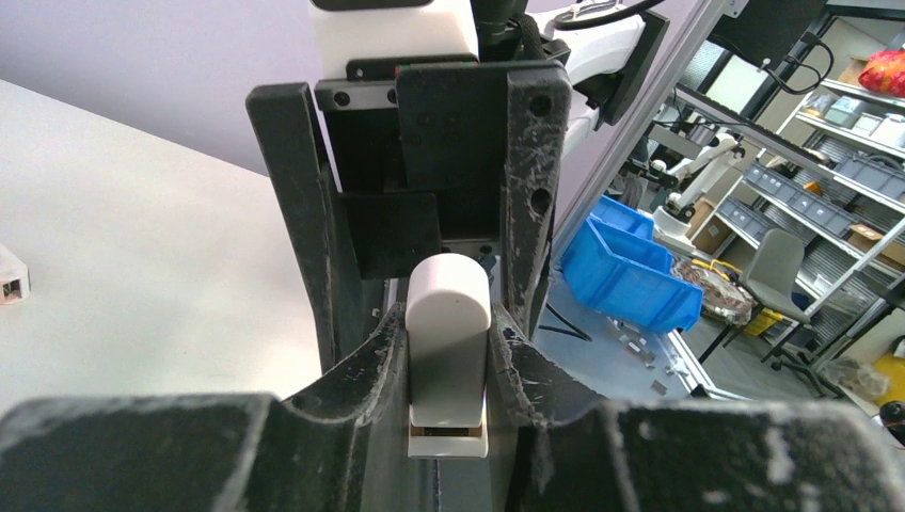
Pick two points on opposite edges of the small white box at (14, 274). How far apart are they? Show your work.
Physical size ~ 3.8 cm
Opposite edges: (14, 255), (14, 302)
Size in the image = 302 - 255 = 47 px
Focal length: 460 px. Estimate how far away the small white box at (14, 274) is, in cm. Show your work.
Depth = focal length * physical size / size in the image = 460 * 3.8 / 47 = 37.2 cm
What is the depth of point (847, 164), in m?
4.068
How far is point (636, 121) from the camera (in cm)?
74.6
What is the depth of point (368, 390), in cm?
8.0
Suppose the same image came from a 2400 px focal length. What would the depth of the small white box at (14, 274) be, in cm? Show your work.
Depth = focal length * physical size / size in the image = 2400 * 3.8 / 47 = 194.0 cm
